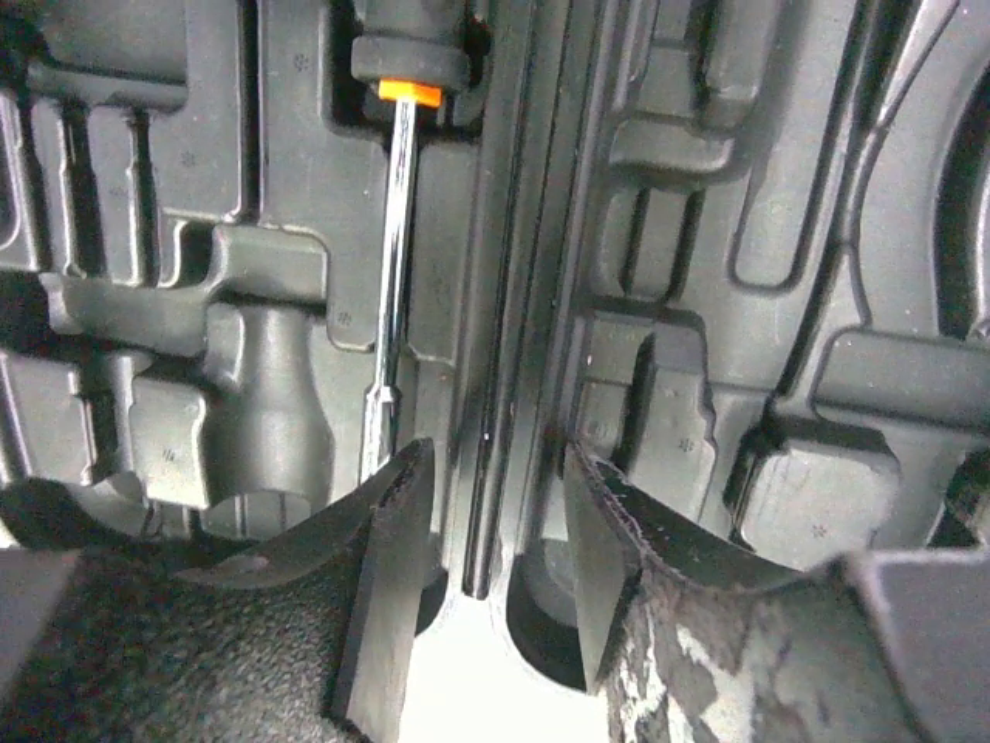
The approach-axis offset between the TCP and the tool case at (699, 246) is 2.2 centimetres.
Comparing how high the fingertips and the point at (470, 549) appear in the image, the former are higher.
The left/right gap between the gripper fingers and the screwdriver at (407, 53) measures 1.6 centimetres to the left.
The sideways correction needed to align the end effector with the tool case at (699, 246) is 4.3 centimetres to the right.
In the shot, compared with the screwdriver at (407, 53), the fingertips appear lower.
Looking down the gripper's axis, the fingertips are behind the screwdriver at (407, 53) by 3.5 centimetres.
